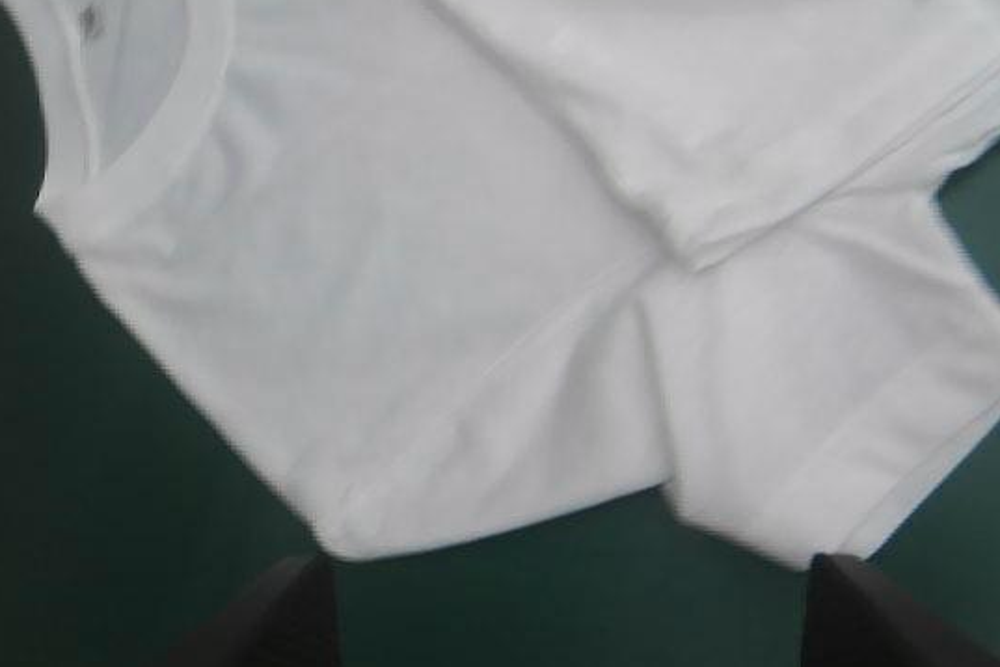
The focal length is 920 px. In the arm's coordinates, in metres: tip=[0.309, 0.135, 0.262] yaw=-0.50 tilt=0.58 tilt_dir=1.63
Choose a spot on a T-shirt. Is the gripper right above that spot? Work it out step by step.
T-shirt: at (494, 254)
Where the gripper would land: (740, 549)
Gap right in the image ≈ -0.086 m
Gap up in the image ≈ 0.100 m
Image right, in the arm's axes = (cos(yaw), sin(yaw)) = (cos(-0.50), sin(-0.50)) = (0.878, -0.479)
Image up, in the arm's axes = (-sin(yaw), cos(yaw)) = (0.479, 0.878)
Move = gap right × image right + gap up × image up = -0.086 × (0.878, -0.479) + 0.100 × (0.479, 0.878) = (-0.028, 0.129) m
Goal = tip + move = (0.309, 0.135) + (-0.028, 0.129) = (0.281, 0.264) m
Length of the move = √((-0.028)² + 0.129²) = 0.132 m
Lined up (within 0.02 m)? 0.132 ≥ 0.02, so no
